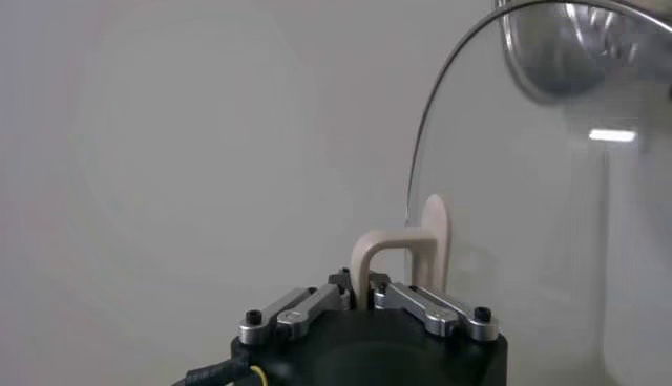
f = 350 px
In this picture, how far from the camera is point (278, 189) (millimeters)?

601 millimeters

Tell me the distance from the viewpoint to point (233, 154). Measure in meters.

0.601 meters

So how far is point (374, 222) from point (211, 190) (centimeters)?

29.4 centimeters

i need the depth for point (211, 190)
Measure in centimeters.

61.5 centimeters

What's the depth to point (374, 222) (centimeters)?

59.2 centimeters

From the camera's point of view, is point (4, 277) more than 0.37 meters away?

Yes

